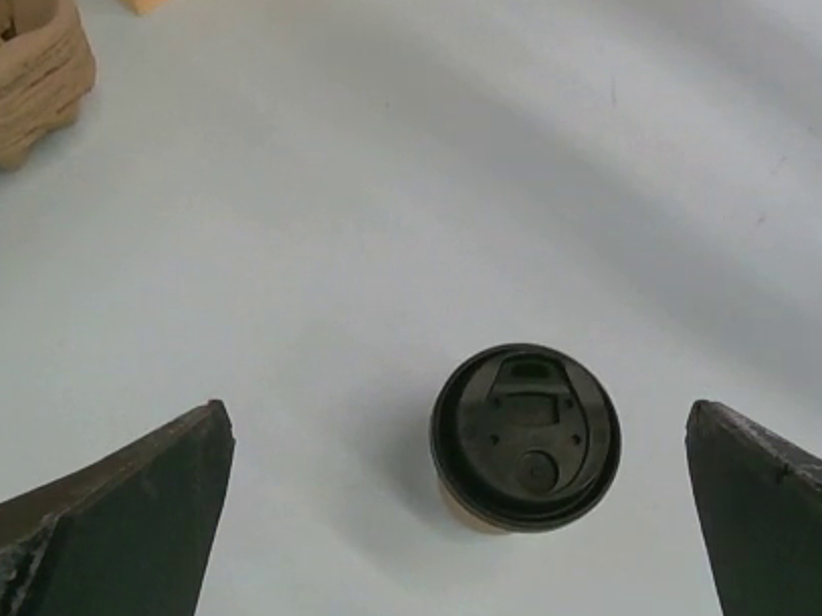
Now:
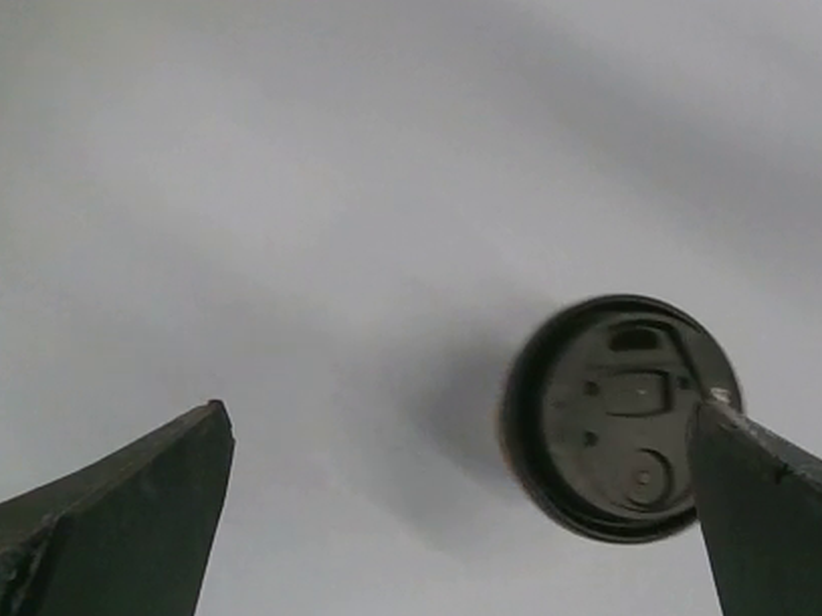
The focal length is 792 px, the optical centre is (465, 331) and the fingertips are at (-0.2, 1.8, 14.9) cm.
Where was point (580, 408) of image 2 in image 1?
[486, 417]
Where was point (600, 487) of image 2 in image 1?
[502, 476]
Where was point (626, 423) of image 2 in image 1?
[522, 431]
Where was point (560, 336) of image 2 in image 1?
[474, 368]
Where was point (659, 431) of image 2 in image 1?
[549, 437]
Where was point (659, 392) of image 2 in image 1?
[549, 409]
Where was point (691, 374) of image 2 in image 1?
[574, 398]
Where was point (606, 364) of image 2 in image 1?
[506, 387]
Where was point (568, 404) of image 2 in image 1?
[476, 412]
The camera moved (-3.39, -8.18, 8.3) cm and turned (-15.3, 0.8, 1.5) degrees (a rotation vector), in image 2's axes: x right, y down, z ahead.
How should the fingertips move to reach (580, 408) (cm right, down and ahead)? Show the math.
In image 1: (486, 417)
Lens distortion: small
With the camera's turn undone = (486, 417) rotated by (15.3, -0.8, -1.5) degrees = (474, 204)
Disparity in y = 204 - 408 = -204 px
Pixels from centre = 204 - 331 = -127 px
Depth = (focal length * move down - pixels from centre * move ahead) / disparity = (792 * (-8.18) - (-127) * 8.3) / (-204) = (-6478.56 - (-1054.1)) / (-204) = -5424.46 / (-204) = 26.6 cm
Right of the camera = (x - centre x) * depth / focal length = (580 - 465) * 26.6 / 792 = 3.9 cm
Down from the camera = (y - centre y) * depth / focal length = (408 - 331) * 26.6 / 792 = 2.6 cm
Offset = (right, down, depth) - fingertips = (3.9, 2.6, 26.6) - (-0.2, 1.8, 14.9) = (4.1, 0.8, 11.7) cm
Would the fingertips close on that exact spot? no
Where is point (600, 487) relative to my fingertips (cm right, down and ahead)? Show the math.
In image 1: (502, 476)
Lens distortion: small
With the camera's turn undone = (502, 476) rotated by (15.3, -0.8, -1.5) degrees = (491, 262)
Disparity in y = 262 - 487 = -225 px
Pixels from centre = 262 - 331 = -69 px
Depth = (focal length * move down - pixels from centre * move ahead) / disparity = (792 * (-8.18) - (-69) * 8.3) / (-225) = (-6478.56 - (-572.7)) / (-225) = -5905.86 / (-225) = 26.2 cm
Right of the camera = (x - centre x) * depth / focal length = (600 - 465) * 26.2 / 792 = 4.5 cm
Down from the camera = (y - centre y) * depth / focal length = (487 - 331) * 26.2 / 792 = 5.2 cm
Offset = (right, down, depth) - fingertips = (4.5, 5.2, 26.2) - (-0.2, 1.8, 14.9) = (4.7, 3.4, 11.3) cm
Would the fingertips close on that exact spot? no
